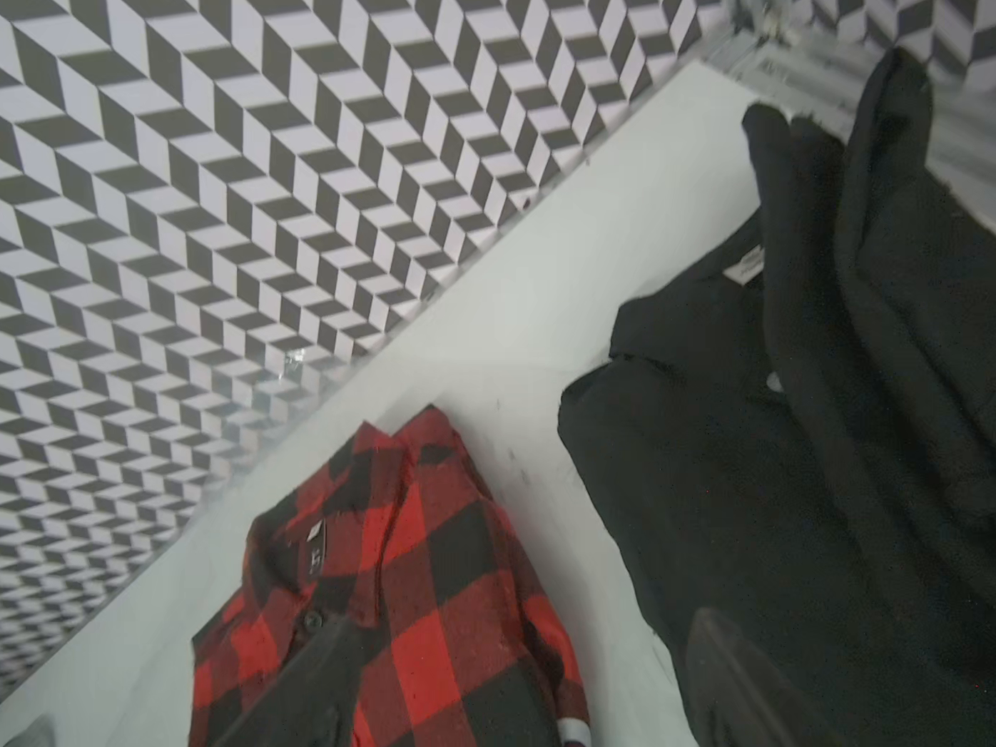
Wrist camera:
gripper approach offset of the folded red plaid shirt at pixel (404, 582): 12.0 cm
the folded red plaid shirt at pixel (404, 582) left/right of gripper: left
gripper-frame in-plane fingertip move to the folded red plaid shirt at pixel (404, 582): left 3.7 cm; down 13.9 cm
